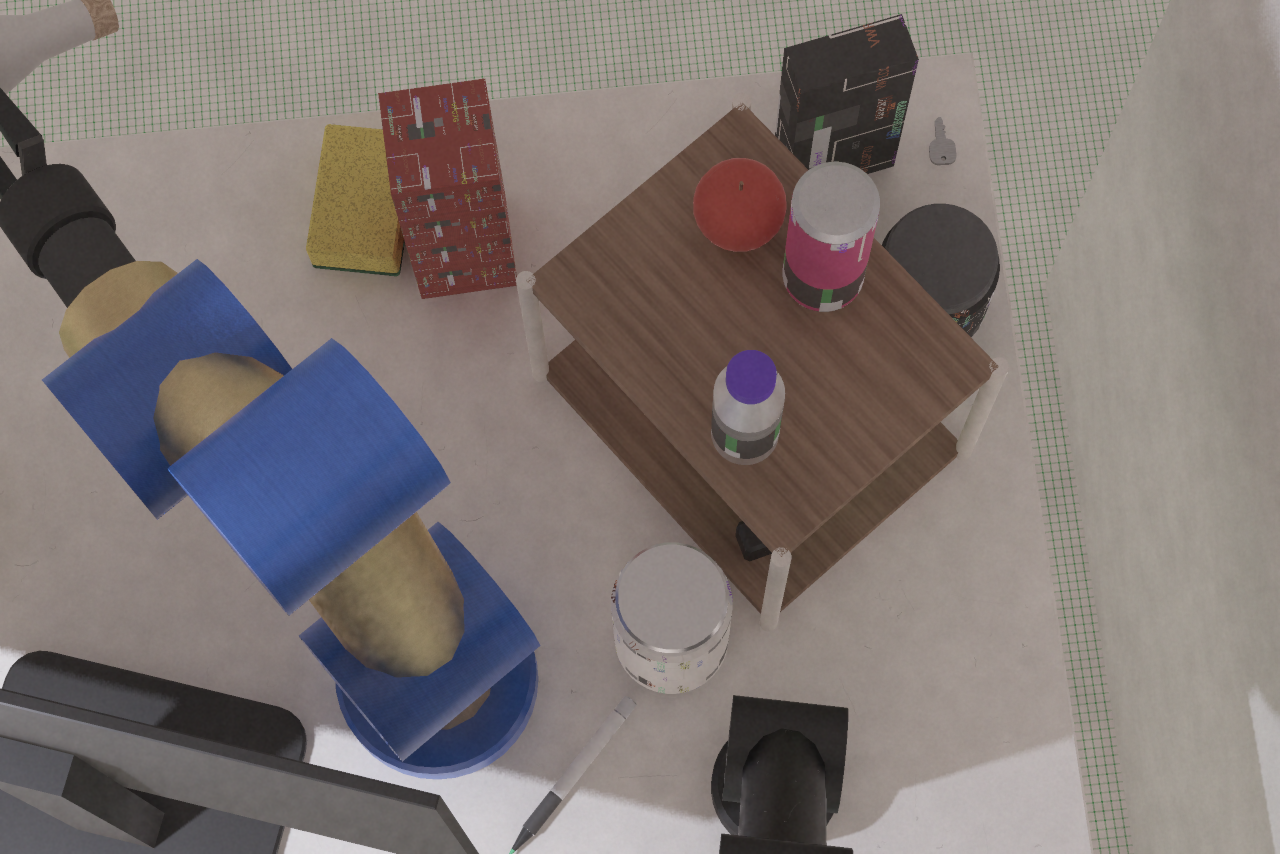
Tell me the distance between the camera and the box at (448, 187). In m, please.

1.62

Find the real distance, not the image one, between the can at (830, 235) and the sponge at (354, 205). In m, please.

0.47

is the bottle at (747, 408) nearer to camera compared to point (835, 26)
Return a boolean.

true

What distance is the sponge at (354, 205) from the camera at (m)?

1.80

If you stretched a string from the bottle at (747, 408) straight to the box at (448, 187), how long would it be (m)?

0.28

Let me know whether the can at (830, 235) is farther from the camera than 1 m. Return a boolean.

true

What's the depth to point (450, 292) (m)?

1.81

